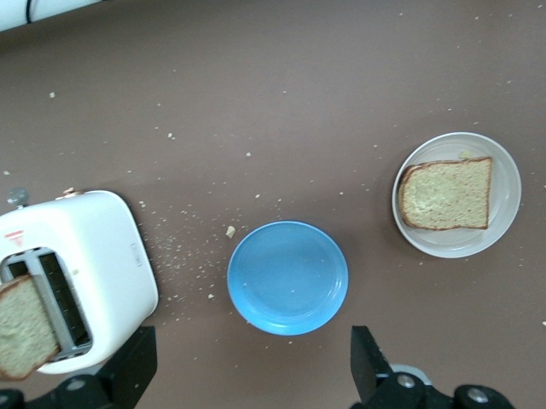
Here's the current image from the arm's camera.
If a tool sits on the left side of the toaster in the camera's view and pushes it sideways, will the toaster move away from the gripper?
No
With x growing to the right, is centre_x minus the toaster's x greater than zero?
Yes
